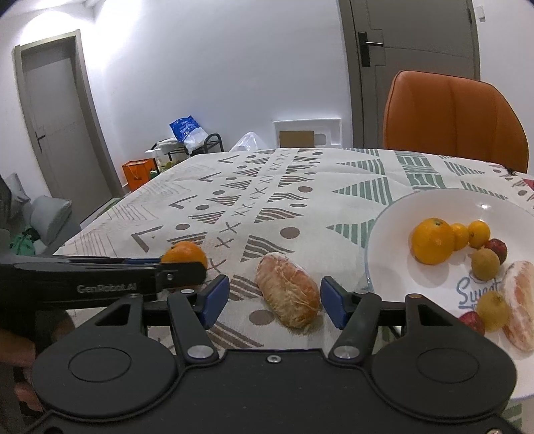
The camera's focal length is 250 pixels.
[INFO] the peeled citrus segment aperture needed: 1.5 inches
[INFO] viewer distance to the white plate: 7.5 inches
[INFO] distance the white plate at (394, 213) to the orange chair at (450, 117): 22.7 inches
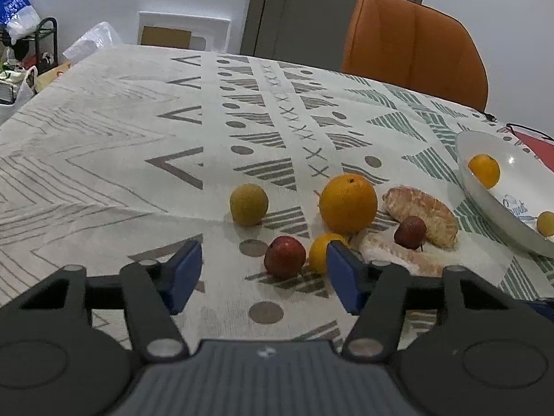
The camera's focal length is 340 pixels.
[INFO] the greenish fruit at (249, 205) aperture needed: 1.0 inches
[INFO] viewer distance to the yellow fruit at (548, 223): 10.3 inches
[INFO] distance the red apple at (285, 257) to the white plate at (495, 204): 7.6 inches
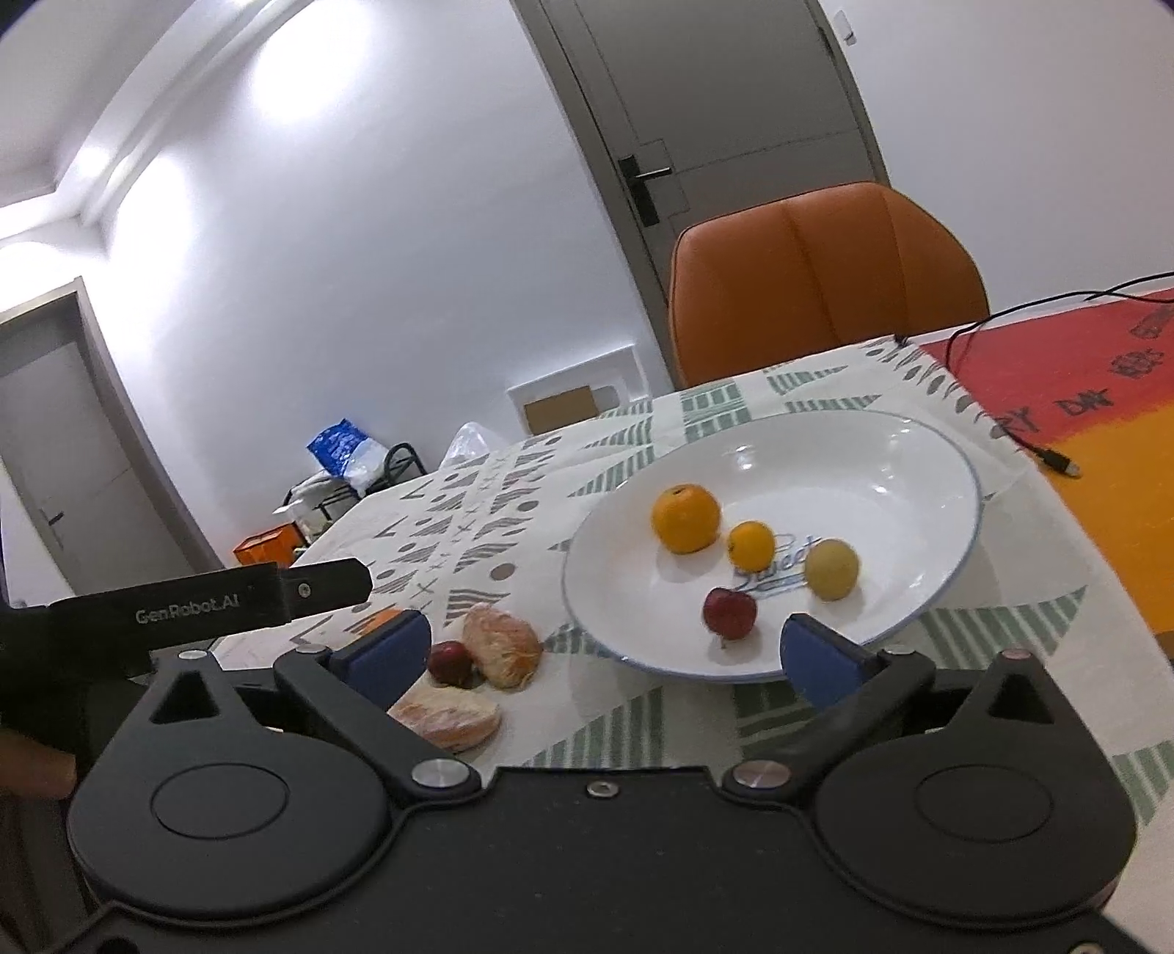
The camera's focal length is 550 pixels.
[INFO] the red fruit at (728, 611) aperture needed: 0.9 inches
[INFO] viewer distance to the yellow fruit at (831, 569): 8.6 inches
[INFO] distance the yellow fruit at (831, 569) to the white plate at (881, 470): 3.3 inches
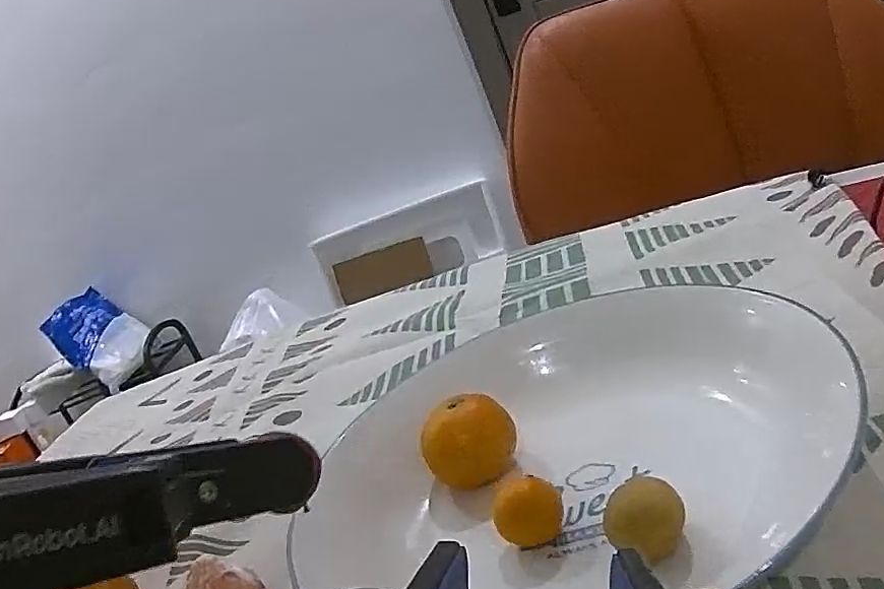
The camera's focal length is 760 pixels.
[INFO] the small orange aperture needed: 0.9 inches
[INFO] viewer distance to the yellowish fruit: 8.9 inches
[INFO] distance the plate at (717, 361) to the small orange at (529, 510): 3.9 inches
